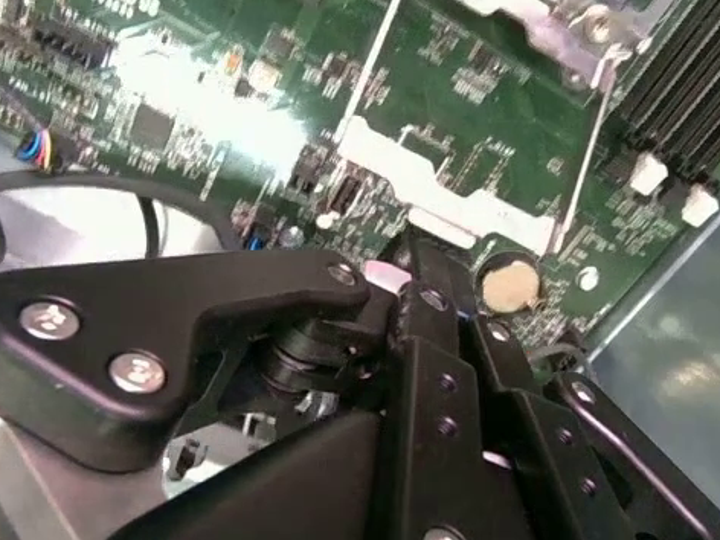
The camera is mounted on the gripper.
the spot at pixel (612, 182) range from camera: 18.8 cm
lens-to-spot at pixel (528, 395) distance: 10.0 cm
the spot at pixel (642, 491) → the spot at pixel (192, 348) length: 7.8 cm
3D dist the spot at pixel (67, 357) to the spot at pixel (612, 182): 16.8 cm
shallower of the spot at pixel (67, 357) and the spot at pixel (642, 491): the spot at pixel (67, 357)
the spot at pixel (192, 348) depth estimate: 7.8 cm
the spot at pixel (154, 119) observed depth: 18.1 cm
